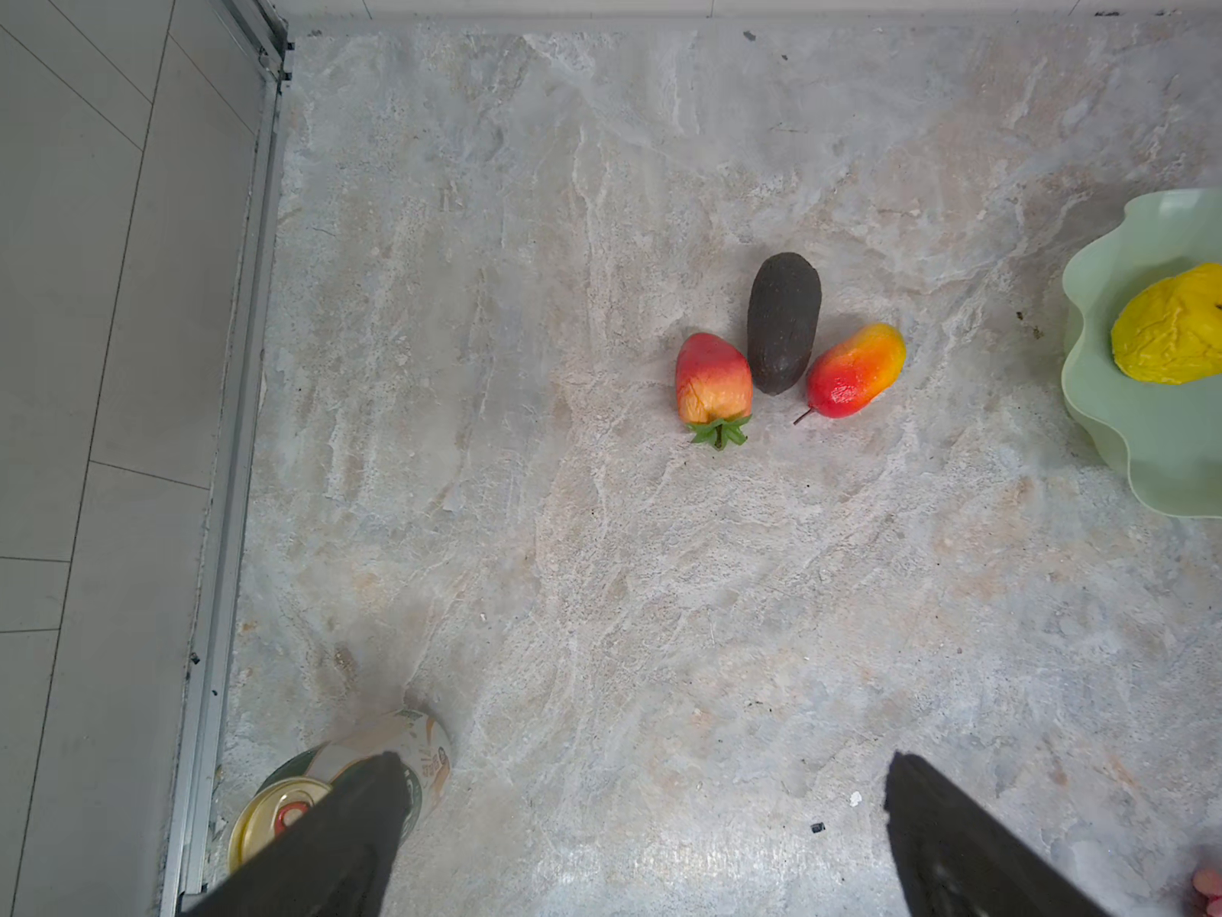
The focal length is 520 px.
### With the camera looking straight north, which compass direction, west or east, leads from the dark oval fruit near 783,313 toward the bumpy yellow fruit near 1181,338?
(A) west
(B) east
B

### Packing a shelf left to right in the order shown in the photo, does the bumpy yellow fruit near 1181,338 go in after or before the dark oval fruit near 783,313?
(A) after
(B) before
A

